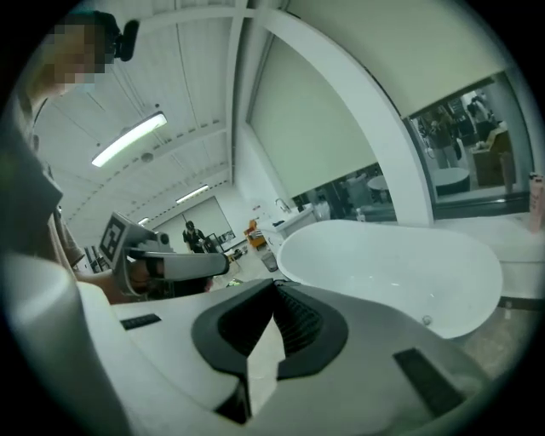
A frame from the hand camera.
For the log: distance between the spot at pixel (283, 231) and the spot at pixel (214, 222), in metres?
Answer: 4.92 meters
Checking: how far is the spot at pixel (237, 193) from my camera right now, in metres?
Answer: 5.59 meters
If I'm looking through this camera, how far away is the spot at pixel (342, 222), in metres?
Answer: 1.00 meters
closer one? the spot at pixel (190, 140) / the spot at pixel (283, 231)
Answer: the spot at pixel (283, 231)
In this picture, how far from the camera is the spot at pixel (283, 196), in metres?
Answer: 2.06 meters
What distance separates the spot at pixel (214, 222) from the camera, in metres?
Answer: 5.37 meters
